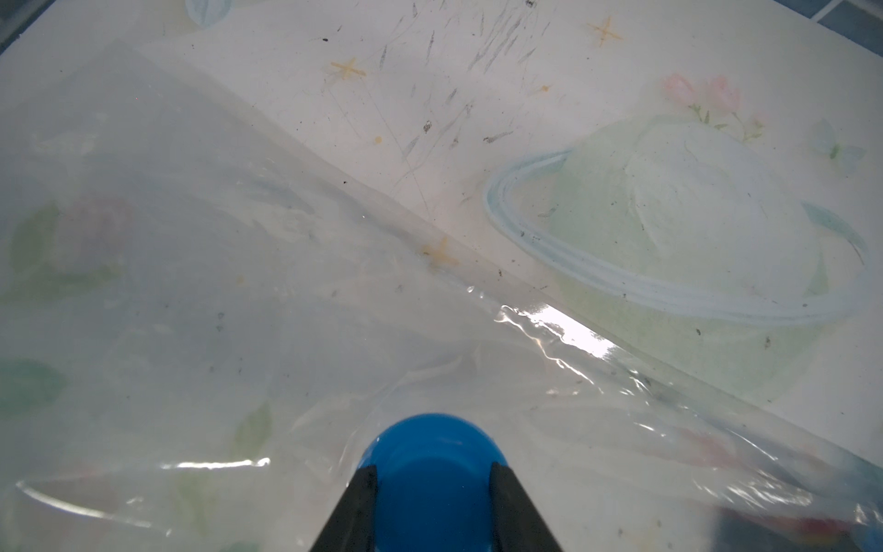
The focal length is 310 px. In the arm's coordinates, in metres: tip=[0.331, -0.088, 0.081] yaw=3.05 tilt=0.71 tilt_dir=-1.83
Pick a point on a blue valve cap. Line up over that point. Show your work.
Blue valve cap: pixel (433, 451)
Going straight down, the gripper lands at: (433, 467)
Offset right in the image ≈ -0.002 m
Offset up in the image ≈ 0.008 m
Image right, in the arm's axes = (cos(yaw), sin(yaw)) = (cos(3.05), sin(3.05)) = (-0.996, 0.091)
Image up, in the arm's axes = (-sin(yaw), cos(yaw)) = (-0.091, -0.996)
Move = offset right · image right + offset up · image up = -0.002 · (-0.996, 0.091) + 0.008 · (-0.091, -0.996) = (0.001, -0.008) m
Target = tip + move = (0.331, -0.088) + (0.001, -0.008) = (0.332, -0.096) m
Length of the move = √(0.001² + (-0.008)²) = 0.008 m
Already lined up (within 0.02 m)? 0.008 < 0.02, so yes
